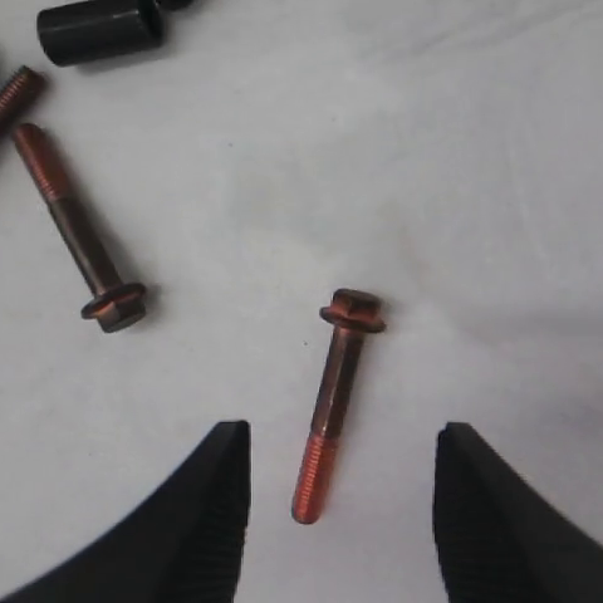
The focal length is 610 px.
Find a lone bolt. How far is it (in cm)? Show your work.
Position in the image: (337, 402)
Edges: (326, 499), (356, 290)
Size in pixels = sqrt((356 - 326)**2 + (499 - 290)**2) = 211 px
Actual size ~ 6.6 cm
Distance = focal length * actual size / size in pixels = 610 * 6.6 / 211 = 19.1 cm
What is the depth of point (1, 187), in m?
0.19
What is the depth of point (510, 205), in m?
0.18
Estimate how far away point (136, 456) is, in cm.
19.5
